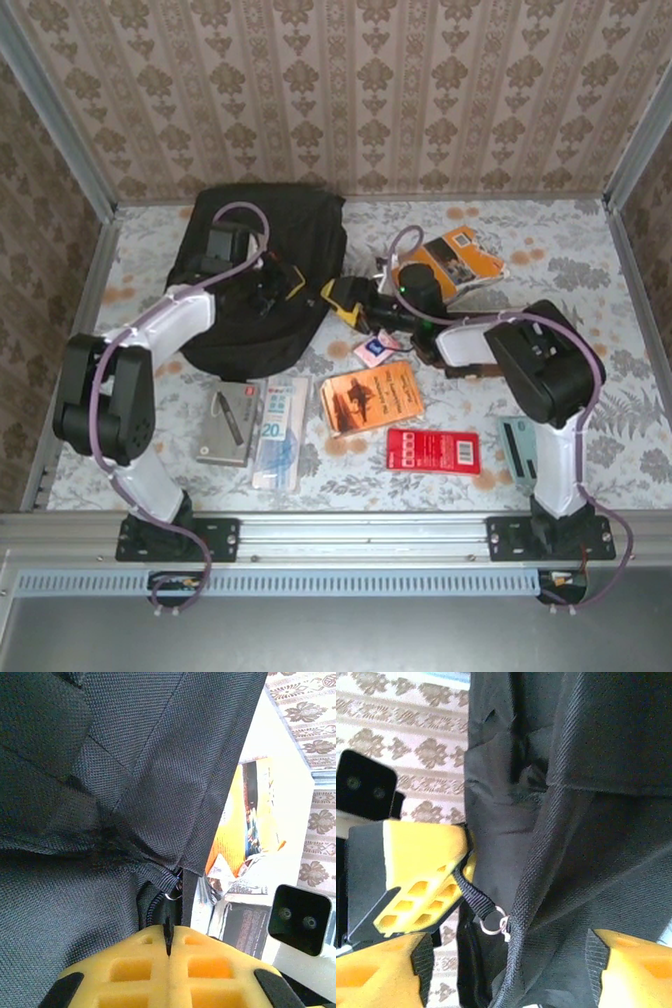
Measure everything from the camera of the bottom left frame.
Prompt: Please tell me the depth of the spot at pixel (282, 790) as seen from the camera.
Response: 0.53 meters

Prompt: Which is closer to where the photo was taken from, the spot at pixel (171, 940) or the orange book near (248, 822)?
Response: the spot at pixel (171, 940)

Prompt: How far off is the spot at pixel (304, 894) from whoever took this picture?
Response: 0.19 meters

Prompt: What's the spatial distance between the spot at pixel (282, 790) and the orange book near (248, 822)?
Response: 0.18 meters

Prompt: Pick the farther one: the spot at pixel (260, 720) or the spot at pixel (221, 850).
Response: the spot at pixel (260, 720)

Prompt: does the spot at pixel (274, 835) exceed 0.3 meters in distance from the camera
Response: yes

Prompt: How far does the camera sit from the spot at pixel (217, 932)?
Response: 0.36 meters

